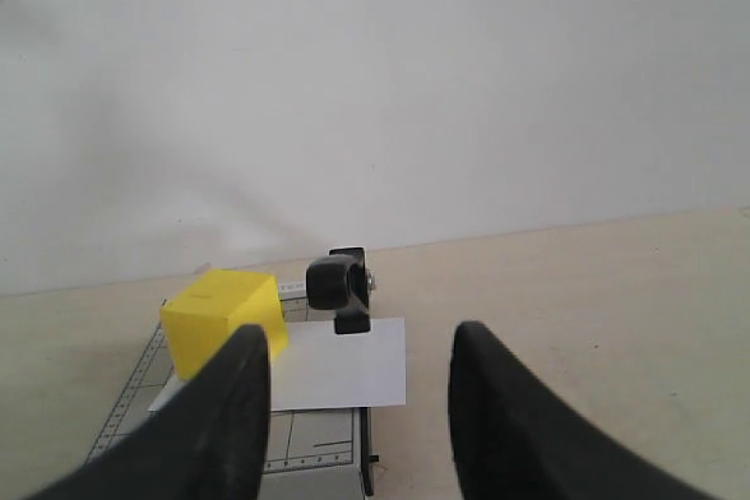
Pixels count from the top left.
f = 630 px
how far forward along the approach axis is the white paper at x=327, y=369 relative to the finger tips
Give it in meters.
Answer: Roughly 0.286 meters.
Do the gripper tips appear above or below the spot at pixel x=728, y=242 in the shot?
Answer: The gripper tips appear below the spot at pixel x=728, y=242 in the shot.
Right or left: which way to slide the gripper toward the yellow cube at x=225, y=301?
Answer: Left for the yellow cube at x=225, y=301.
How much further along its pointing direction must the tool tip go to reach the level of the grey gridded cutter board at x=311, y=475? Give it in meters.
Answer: Roughly 0.188 meters ahead of the tips.
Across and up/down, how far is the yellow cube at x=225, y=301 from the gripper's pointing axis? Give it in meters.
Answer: Aligning the claw with the yellow cube at x=225, y=301 in the gripper frame takes 0.093 meters left and 0.152 meters down.
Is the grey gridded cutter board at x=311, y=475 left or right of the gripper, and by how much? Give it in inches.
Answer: For the grey gridded cutter board at x=311, y=475: 1.1 inches left.
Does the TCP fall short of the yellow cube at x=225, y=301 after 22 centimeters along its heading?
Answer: Yes
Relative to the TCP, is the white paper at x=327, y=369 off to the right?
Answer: No
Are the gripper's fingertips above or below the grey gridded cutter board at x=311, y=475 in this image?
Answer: In the image, the gripper's fingertips are above the grey gridded cutter board at x=311, y=475.
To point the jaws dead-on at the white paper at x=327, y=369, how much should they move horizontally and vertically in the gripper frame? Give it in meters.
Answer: To center the white paper at x=327, y=369 on the tool axis, the gripper moves 0.022 meters left and 0.205 meters down.
